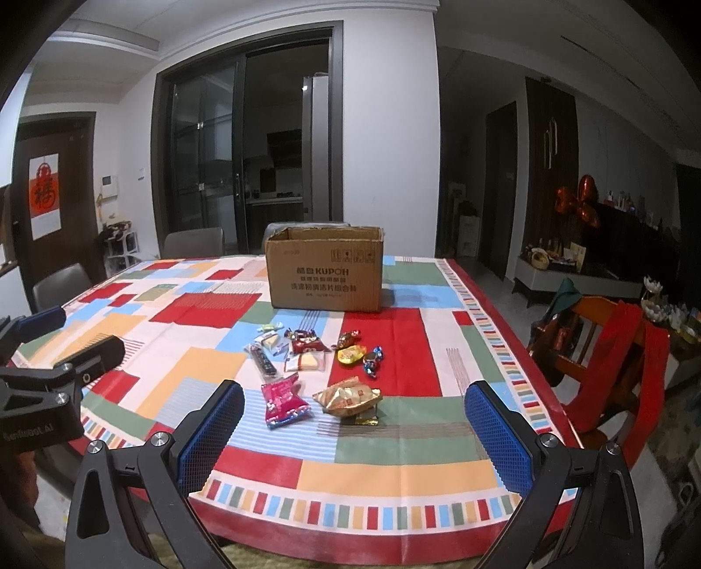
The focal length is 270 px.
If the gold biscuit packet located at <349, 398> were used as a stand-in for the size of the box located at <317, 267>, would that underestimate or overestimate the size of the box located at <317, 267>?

underestimate

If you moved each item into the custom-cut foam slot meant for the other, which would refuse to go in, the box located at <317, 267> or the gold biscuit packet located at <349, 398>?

the box

